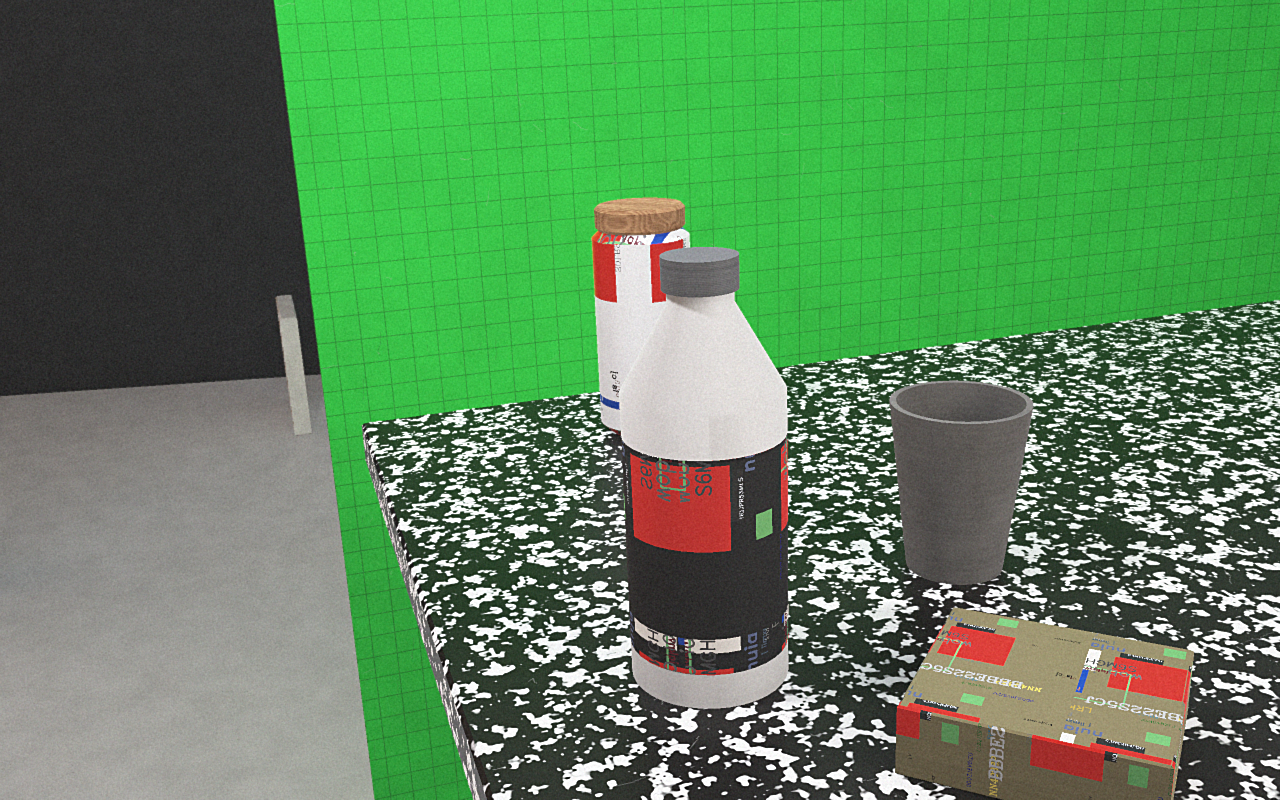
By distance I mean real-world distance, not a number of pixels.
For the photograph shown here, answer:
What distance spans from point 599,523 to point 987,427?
21.9 cm

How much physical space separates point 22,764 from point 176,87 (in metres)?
1.97

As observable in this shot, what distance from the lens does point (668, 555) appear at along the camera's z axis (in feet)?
1.53

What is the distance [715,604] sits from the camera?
0.47 m

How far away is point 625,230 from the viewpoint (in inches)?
29.29

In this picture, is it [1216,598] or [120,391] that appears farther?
[120,391]

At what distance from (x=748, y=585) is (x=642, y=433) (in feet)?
0.24

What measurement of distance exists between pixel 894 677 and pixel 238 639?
163.1 cm

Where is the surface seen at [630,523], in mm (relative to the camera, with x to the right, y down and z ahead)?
(-4, 48, 480)

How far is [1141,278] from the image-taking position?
142.6 cm

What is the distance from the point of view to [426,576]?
0.61 meters

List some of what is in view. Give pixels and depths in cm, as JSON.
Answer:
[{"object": "cup", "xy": [958, 475], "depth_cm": 55.2}, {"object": "box", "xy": [1044, 712], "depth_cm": 42.1}]

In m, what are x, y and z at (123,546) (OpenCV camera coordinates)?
(-0.968, 0.275, 2.295)

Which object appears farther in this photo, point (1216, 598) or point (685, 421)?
point (1216, 598)

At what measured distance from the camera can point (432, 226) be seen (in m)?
1.16

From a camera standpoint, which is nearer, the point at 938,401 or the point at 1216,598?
the point at 1216,598

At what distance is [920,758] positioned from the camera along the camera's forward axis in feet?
1.41

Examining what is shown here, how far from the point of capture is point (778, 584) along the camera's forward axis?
48.2 centimetres
